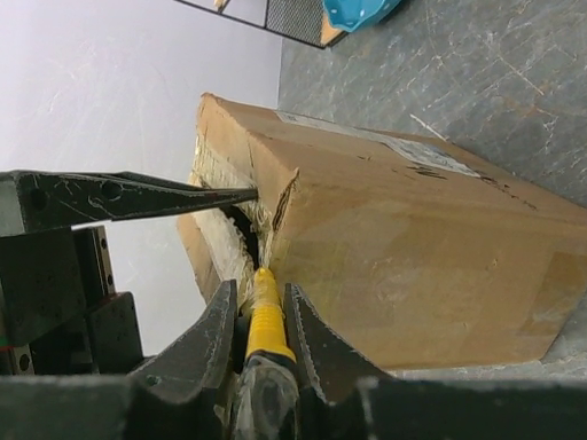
- the spot at pixel <42, 419> or the spot at pixel <463, 68> in front: the spot at pixel <42, 419>
- depth reading for the spot at pixel <222, 321>: 4.1 inches
- 3D distance between the spot at pixel <378, 260> and the spot at pixel <222, 321>: 4.4 inches
- greater camera distance (the spot at pixel <393, 301>, the spot at pixel <84, 4>): the spot at pixel <84, 4>
